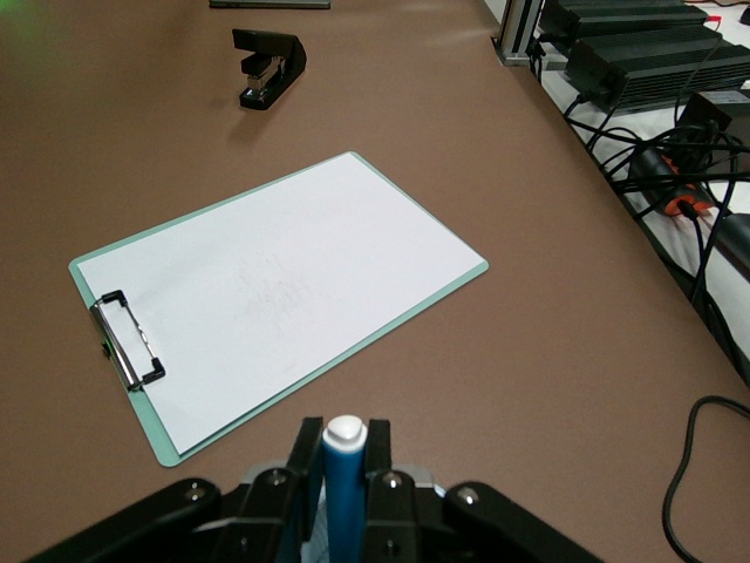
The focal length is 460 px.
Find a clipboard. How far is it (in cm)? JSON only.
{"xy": [281, 287], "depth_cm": 39.0}
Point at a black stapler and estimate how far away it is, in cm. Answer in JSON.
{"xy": [267, 67], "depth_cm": 57.5}
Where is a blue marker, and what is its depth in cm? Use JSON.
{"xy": [345, 487], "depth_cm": 14.2}
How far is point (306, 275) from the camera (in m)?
0.401
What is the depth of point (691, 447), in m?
0.321
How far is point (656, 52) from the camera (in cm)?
64.3
